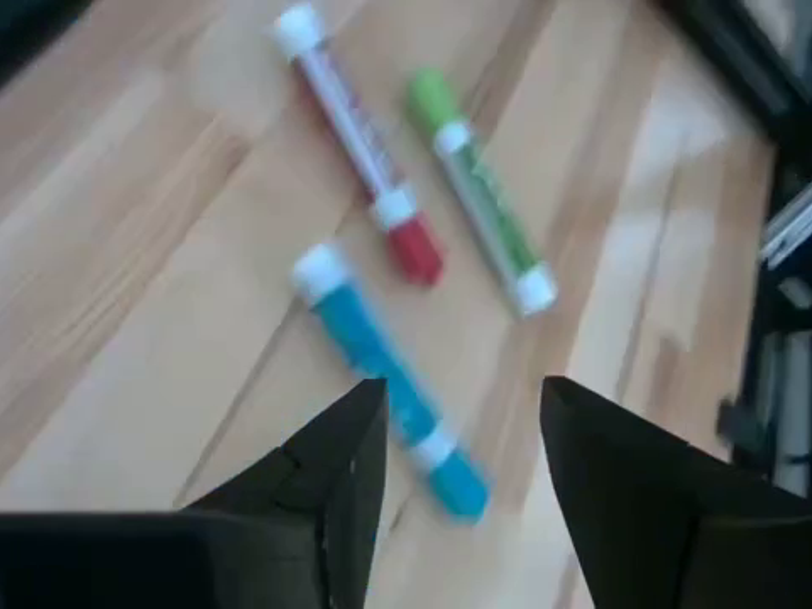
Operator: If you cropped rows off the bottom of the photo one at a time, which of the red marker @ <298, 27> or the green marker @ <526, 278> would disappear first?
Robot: The green marker.
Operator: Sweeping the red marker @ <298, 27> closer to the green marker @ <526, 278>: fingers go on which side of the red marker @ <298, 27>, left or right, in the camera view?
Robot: Left.
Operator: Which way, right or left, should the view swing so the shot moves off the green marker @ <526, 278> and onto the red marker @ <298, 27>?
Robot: Left.
